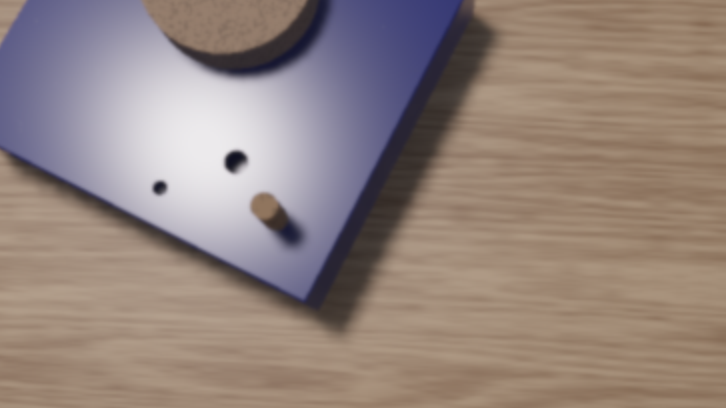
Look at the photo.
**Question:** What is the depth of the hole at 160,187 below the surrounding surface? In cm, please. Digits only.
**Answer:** 0.5

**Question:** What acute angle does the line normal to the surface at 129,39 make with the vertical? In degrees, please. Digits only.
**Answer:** 0

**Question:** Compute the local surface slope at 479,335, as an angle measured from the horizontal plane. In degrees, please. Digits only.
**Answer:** 0

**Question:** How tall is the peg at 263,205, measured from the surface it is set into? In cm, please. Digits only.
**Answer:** 1.6

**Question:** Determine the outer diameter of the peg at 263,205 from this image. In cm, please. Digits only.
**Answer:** 0.7

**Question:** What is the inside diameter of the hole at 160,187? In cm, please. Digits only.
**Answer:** 0.5

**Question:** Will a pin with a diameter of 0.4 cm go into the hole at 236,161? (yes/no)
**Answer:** Yes

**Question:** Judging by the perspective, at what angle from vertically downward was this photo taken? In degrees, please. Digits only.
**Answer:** 13

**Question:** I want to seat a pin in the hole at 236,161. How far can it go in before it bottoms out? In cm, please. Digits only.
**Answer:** 0.8

